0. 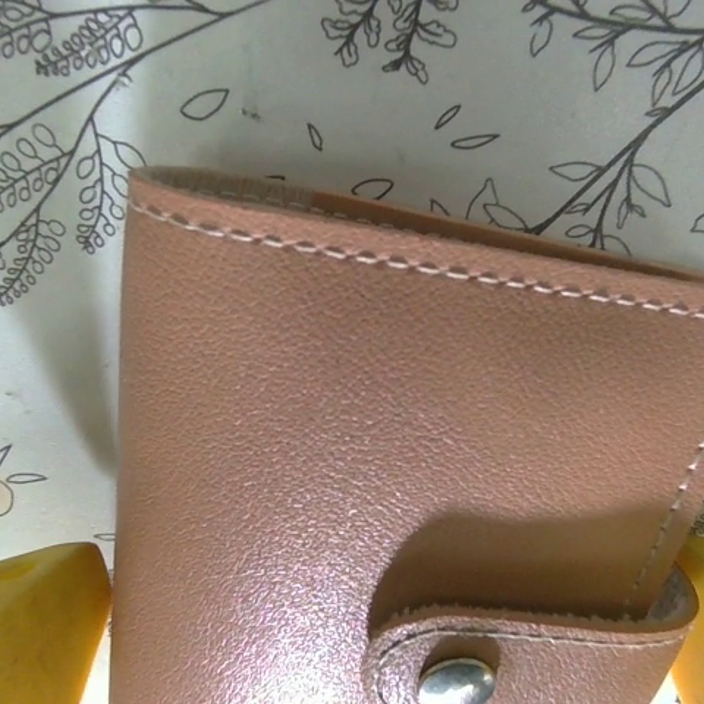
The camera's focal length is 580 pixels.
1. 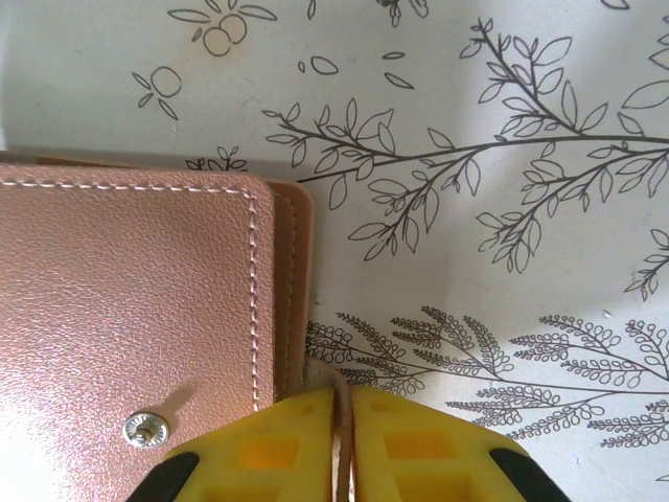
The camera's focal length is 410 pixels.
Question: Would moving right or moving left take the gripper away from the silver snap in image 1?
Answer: right

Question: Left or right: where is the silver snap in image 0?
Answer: right

